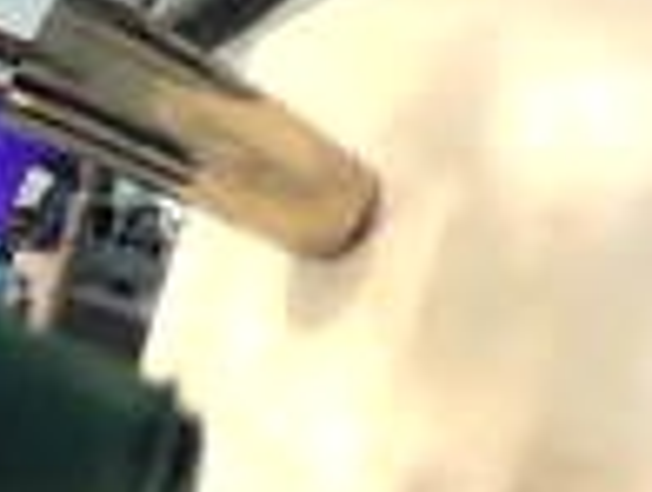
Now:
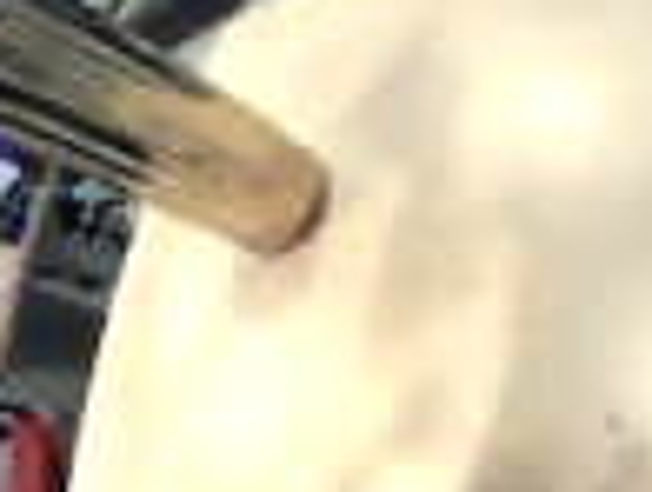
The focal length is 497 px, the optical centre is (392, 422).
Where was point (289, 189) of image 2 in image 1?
[340, 194]
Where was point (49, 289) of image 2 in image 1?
[85, 295]
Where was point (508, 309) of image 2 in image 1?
[551, 316]
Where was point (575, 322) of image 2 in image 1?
[616, 329]
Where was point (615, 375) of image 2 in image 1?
out of view
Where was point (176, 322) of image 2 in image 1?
[221, 329]
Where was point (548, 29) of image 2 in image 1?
[583, 38]
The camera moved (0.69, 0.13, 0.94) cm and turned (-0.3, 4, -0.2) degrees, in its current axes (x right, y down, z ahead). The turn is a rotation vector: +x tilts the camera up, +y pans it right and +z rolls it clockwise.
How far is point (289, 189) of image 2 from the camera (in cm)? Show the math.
In image 1: (340, 194)
Lens distortion: too large to triangulate
Depth ≈ 35.6 cm
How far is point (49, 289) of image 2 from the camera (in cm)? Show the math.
In image 1: (85, 295)
Lens distortion: too large to triangulate
Depth ≈ 188.0 cm
